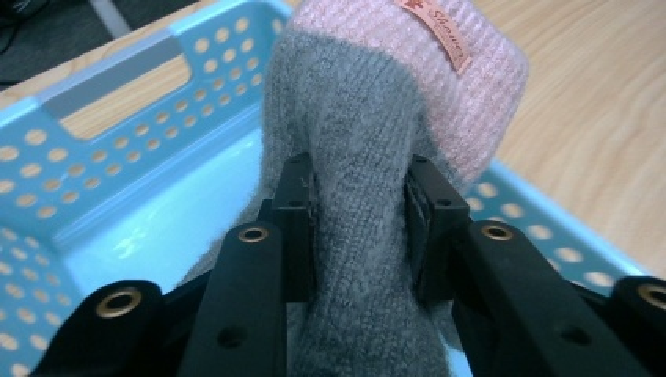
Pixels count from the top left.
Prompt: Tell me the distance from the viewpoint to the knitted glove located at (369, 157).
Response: 93 mm.

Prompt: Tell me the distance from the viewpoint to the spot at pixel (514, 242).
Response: 72 mm.

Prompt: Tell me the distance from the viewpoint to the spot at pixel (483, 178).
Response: 163 mm.

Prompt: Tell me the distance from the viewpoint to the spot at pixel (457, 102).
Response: 120 mm.

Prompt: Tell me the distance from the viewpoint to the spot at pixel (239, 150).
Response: 259 mm.

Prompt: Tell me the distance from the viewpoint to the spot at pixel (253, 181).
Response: 246 mm.

